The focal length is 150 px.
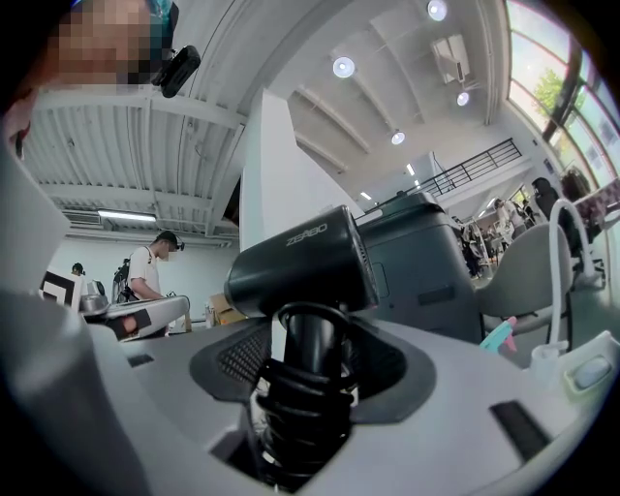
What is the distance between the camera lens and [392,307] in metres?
0.423

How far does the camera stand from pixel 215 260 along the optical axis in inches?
135.35

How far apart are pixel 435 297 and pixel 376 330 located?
43.7 centimetres

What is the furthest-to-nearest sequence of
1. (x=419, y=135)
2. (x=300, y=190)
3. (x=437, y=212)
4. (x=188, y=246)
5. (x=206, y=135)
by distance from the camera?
(x=419, y=135), (x=188, y=246), (x=206, y=135), (x=300, y=190), (x=437, y=212)

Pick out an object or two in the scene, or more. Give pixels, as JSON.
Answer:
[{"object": "wound cord", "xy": [295, 407]}]

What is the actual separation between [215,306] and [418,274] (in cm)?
173.1

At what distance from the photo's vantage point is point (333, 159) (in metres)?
5.130

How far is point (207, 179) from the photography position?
1893mm

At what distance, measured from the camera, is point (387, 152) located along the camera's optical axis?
4.597 metres

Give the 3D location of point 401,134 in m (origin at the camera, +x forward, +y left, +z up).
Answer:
(3.735, -3.052, 3.768)

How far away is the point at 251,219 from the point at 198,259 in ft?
12.375

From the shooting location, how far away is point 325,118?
3660mm

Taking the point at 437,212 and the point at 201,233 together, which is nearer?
the point at 437,212

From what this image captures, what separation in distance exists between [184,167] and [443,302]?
9.179ft

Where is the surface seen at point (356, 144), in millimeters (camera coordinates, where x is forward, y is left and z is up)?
(4716, -1696, 3796)

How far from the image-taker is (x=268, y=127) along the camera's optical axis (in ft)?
2.124

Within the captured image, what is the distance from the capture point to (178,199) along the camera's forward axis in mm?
1963

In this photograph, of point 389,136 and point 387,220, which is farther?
point 389,136
